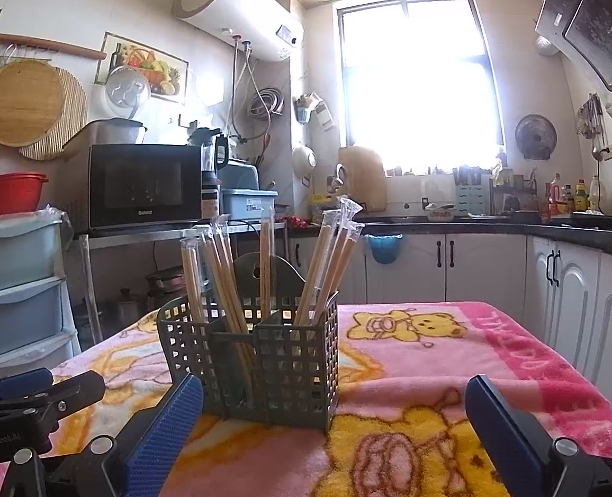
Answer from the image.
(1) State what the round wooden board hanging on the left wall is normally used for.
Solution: Cutting or preparing food
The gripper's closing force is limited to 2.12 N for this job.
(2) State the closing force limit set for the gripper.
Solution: The gripper's closing force is limited to 2.12 N.
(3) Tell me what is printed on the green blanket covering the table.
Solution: The blanket is pink, with yellow cartoon bears.
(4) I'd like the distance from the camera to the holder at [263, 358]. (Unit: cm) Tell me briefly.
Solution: Roughly 28 cm from the viewpoint.
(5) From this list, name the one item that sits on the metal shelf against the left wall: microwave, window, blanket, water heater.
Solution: Microwave
